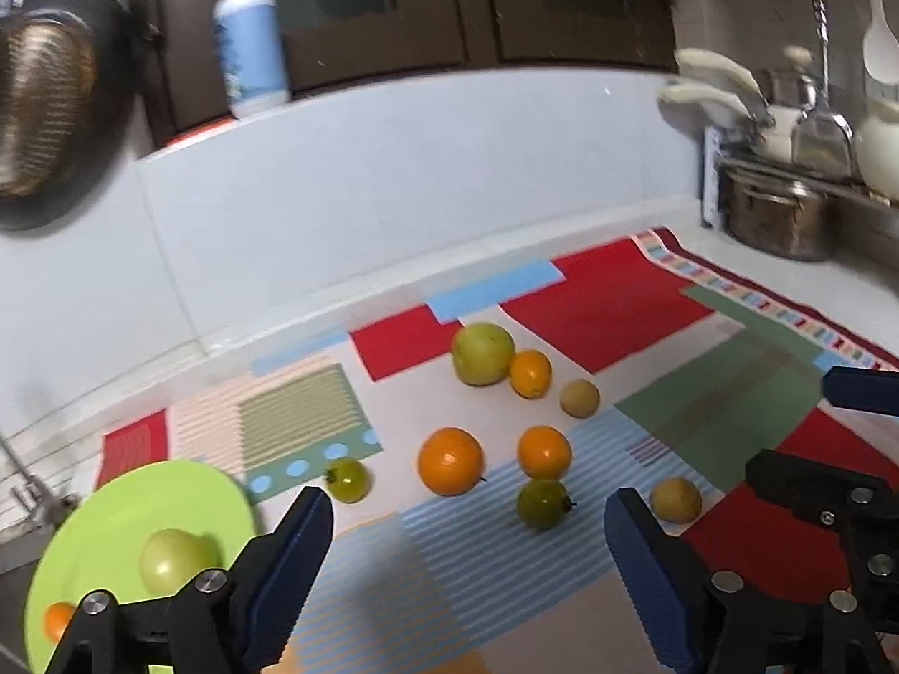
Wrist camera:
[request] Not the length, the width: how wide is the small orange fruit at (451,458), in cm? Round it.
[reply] The small orange fruit at (451,458): about 4cm.
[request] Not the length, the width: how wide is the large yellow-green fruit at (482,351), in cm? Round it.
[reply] The large yellow-green fruit at (482,351): about 5cm.
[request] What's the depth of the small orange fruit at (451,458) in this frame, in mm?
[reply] The small orange fruit at (451,458) sits about 252mm away.
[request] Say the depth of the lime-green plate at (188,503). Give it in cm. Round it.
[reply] Its depth is about 27cm.
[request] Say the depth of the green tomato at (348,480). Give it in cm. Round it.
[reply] I'd estimate 26cm.
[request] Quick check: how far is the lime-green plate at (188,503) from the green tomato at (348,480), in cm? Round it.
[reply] Just about 13cm.
